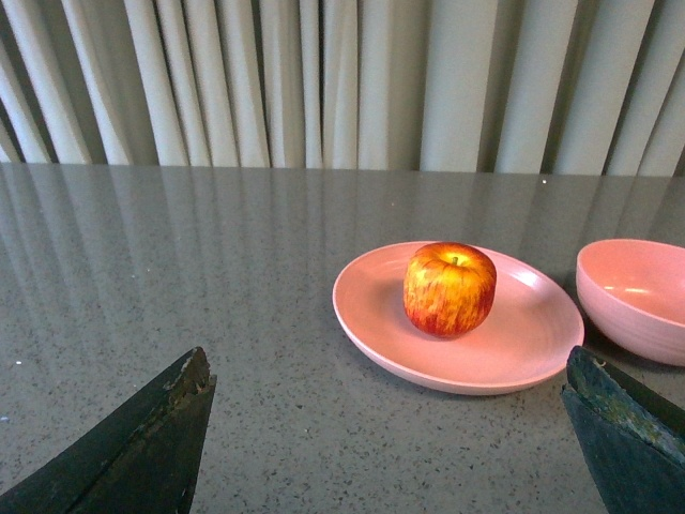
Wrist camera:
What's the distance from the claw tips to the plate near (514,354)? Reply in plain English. The gap is 25.3 centimeters.
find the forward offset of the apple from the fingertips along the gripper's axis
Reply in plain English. 17.3 centimeters ahead.
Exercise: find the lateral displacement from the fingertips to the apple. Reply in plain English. Something like 6.7 centimeters to the right.
